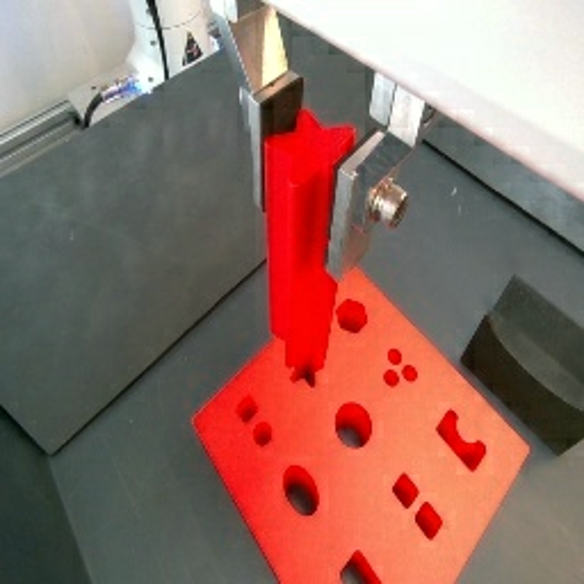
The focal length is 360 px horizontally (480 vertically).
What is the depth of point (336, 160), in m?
0.125
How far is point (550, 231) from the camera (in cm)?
51.2
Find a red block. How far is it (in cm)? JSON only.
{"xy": [372, 473], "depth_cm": 32.0}
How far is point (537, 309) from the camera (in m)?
0.420
